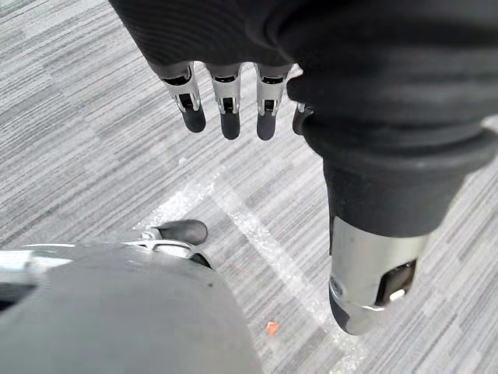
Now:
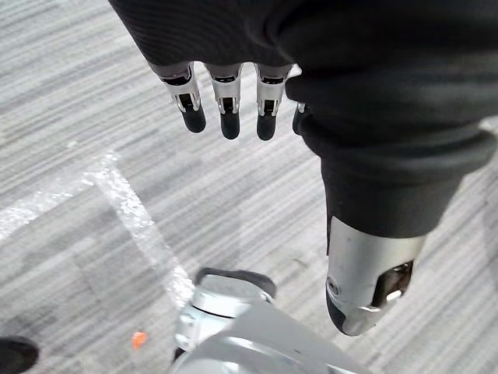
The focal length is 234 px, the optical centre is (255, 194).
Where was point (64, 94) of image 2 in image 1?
[163, 113]
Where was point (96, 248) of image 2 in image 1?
[221, 253]
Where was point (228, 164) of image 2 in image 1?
[316, 165]
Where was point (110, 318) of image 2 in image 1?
[244, 312]
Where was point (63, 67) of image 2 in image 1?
[156, 85]
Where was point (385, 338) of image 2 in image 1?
[457, 299]
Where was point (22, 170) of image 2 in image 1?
[141, 190]
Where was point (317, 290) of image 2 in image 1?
hidden
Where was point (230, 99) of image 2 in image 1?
on the gripper
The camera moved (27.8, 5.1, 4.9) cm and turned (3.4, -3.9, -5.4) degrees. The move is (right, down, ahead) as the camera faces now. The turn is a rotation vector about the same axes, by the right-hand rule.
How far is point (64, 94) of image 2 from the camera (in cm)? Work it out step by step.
In image 1: (163, 113)
Lens distortion: small
Without the rotation = (163, 113) rotated by (-3.4, 3.9, 5.4) degrees = (189, 123)
Shift in x = 189 - 64 = 125 px
Pixels from centre = 189 - 255 = -66 px
Depth = (focal length * move right - pixels from centre * move ahead) / shift = (234 * 27.8 - (-66) * 4.9) / 125 = (6505.2 - (-323.4)) / 125 = 6828.6 / 125 = 54.6 cm
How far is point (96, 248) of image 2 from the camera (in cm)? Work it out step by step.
In image 1: (221, 253)
Lens distortion: small
Without the rotation = (221, 253) rotated by (-3.4, 3.9, 5.4) degrees = (231, 265)
Shift in x = 231 - 96 = 135 px
Pixels from centre = 231 - 255 = -24 px
Depth = (focal length * move right - pixels from centre * move ahead) / shift = (234 * 27.8 - (-24) * 4.9) / 135 = (6505.2 - (-117.6)) / 135 = 6622.8 / 135 = 49.1 cm
